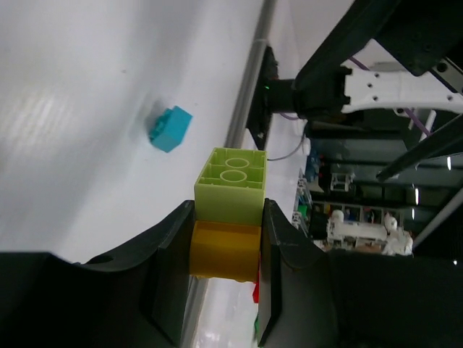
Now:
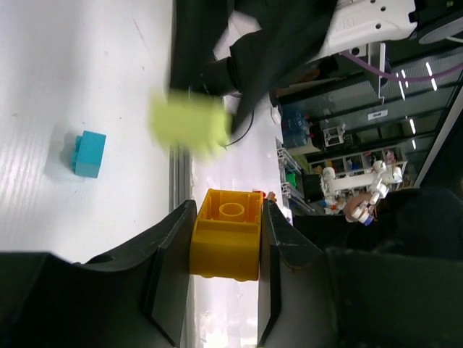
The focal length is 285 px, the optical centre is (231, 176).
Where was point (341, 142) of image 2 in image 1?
[345, 190]
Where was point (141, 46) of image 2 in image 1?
[227, 44]
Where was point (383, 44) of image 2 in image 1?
[433, 112]
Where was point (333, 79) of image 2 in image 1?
[355, 128]
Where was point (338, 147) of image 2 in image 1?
[340, 194]
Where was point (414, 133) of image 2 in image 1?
[416, 203]
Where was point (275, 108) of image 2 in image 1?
[308, 139]
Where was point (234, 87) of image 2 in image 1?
[294, 108]
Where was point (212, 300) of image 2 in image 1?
[216, 305]
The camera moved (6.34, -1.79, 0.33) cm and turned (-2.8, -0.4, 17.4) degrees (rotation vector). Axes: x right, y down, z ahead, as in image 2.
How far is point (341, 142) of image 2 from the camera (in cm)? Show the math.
Match in image 1: (345, 190)
Lens distortion: small
With the camera's turn undone = (345, 190) rotated by (2.8, 0.4, -17.4) degrees = (344, 141)
Parallax in x = 344 - 341 = 3 px, too small to triangulate
Estimated depth ≈ 470.4 cm
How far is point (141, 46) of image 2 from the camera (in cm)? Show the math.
Match in image 1: (227, 44)
Lens distortion: small
With the camera's turn undone = (227, 44) rotated by (2.8, 0.4, -17.4) degrees = (187, 34)
Parallax in x = 187 - 141 = 46 px
Pixels from centre = 187 - 231 = -44 px
Depth = (focal length × move right - pixels from centre × move ahead) / parallax = (285 × 6.34 - (-44) × 0.33) / 46 = (1806.9 - (-14.52)) / 46 = 1821.42 / 46 = 39.6 cm
